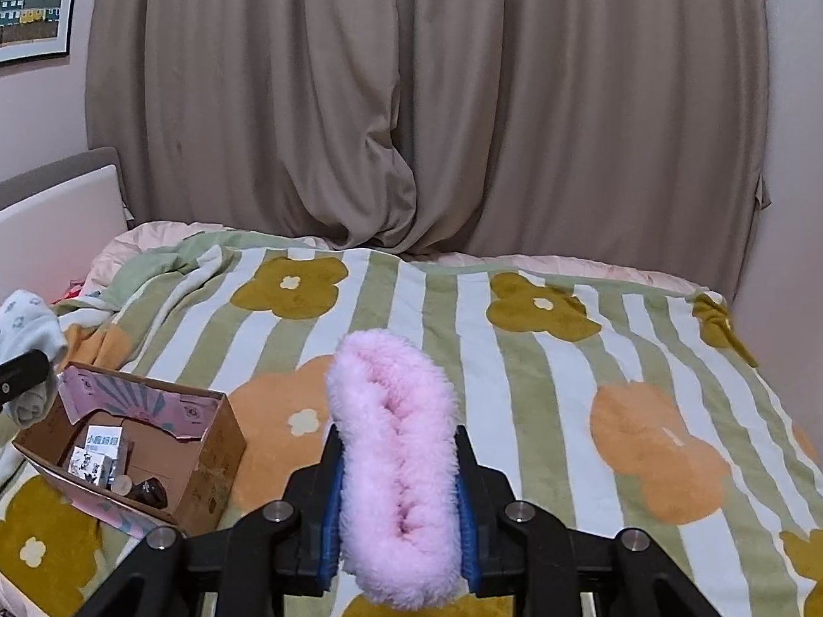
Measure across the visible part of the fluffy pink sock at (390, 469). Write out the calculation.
True span ≈ 2.9 cm
Opposite edges: (345, 474), (457, 464)
Span in pixels = √((457 - 345)² + (474 - 464)²) = 112 px
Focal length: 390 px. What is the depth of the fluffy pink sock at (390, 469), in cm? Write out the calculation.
Distance = focal length · true span / span in pixels = 390 · 2.9 / 112 = 10.1 cm
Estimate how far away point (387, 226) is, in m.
1.00
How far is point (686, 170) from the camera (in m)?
0.82
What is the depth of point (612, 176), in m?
0.90
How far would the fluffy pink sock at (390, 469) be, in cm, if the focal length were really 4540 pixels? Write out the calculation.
Distance = focal length · true span / span in pixels = 4540 · 2.9 / 112 = 117.6 cm
